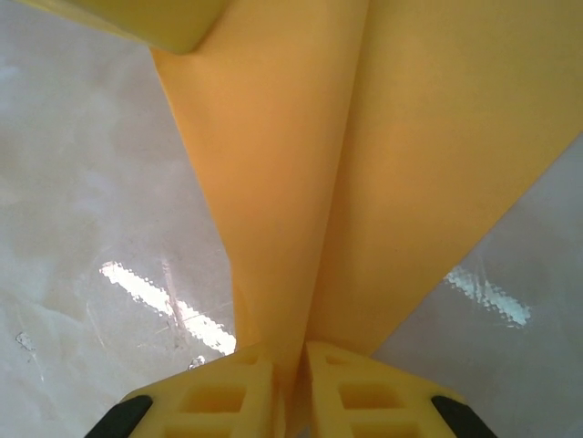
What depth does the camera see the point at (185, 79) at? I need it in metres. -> 0.093 metres from the camera.
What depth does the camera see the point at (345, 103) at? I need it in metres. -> 0.087 metres from the camera.
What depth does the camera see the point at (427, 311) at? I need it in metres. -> 0.089 metres from the camera.
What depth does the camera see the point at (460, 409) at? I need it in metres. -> 0.059 metres from the camera.
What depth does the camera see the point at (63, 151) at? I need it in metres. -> 0.102 metres from the camera.
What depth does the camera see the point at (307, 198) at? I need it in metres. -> 0.089 metres from the camera.
